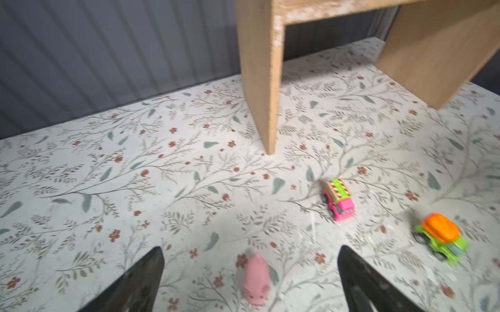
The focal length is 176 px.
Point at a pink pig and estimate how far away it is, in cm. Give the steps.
Pixel: (256, 280)
Endpoints: (244, 278), (270, 281)
Size in the image = √((270 - 244)² + (281 - 278)²) = 26 px
Real size ≈ 3.1 cm
Depth = focal length · real size / size in the image = 176 · 3.1 / 26 = 21.0 cm
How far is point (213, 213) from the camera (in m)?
0.28
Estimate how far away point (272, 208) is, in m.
0.28
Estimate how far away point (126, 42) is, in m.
0.41
